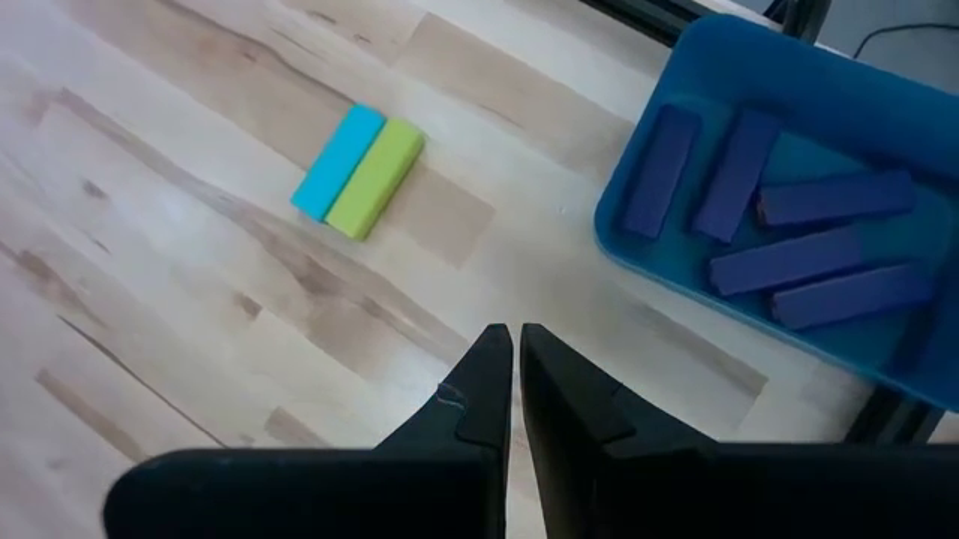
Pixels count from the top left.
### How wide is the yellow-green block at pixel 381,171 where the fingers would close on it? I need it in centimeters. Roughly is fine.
around 3 cm

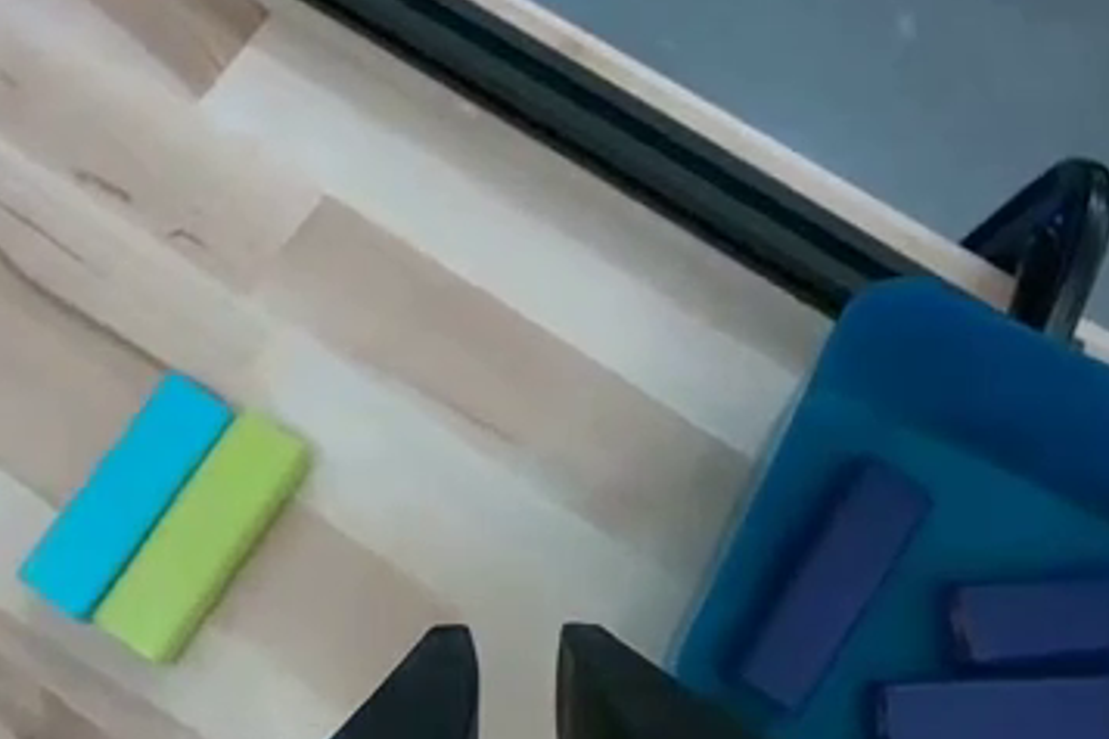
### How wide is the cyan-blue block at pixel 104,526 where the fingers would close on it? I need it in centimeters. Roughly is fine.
around 2 cm

